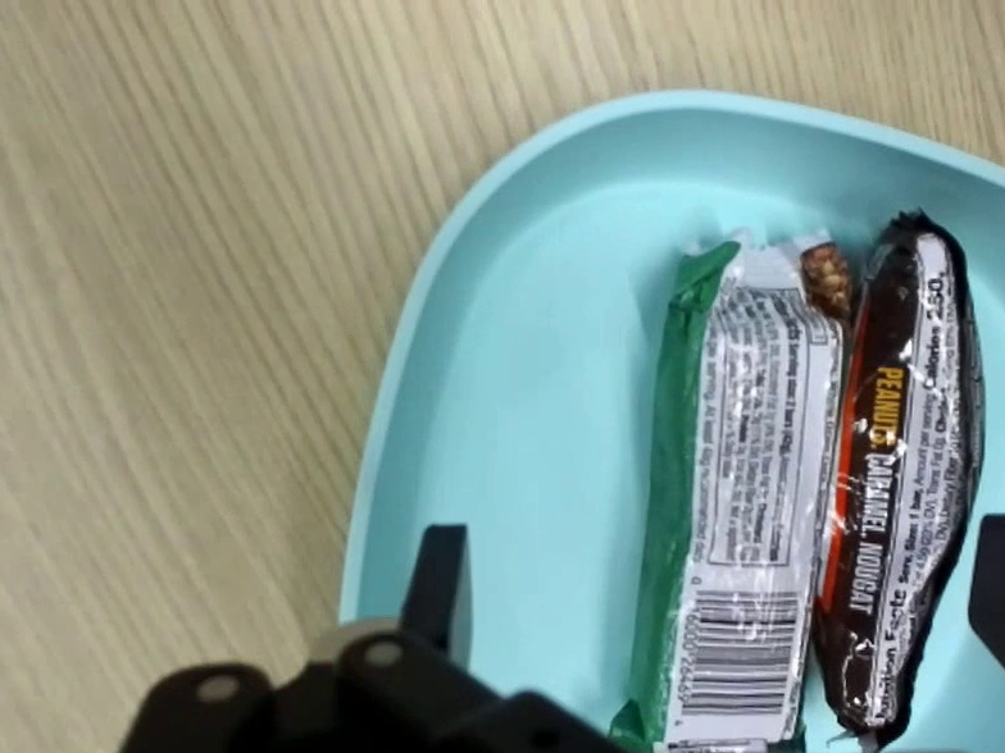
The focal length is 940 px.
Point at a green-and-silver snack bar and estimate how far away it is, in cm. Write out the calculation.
Pixel: (755, 514)
Edges: (649, 492), (824, 512)
Size in the image = sqrt((824 - 649)^2 + (512 - 492)^2) = 176 px
Real size: about 4.0 cm
Depth = focal length * real size / size in the image = 940 * 4.0 / 176 = 21.4 cm
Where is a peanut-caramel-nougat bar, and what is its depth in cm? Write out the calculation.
Pixel: (895, 500)
Edges: (841, 474), (973, 492)
Size in the image = sqrt((973 - 841)^2 + (492 - 474)^2) = 133 px
Real size: about 3.0 cm
Depth = focal length * real size / size in the image = 940 * 3.0 / 133 = 21.2 cm
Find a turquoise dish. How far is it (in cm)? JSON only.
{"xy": [540, 383], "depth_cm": 22.1}
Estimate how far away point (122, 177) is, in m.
0.195
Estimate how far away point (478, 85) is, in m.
0.203
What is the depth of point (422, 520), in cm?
22.2
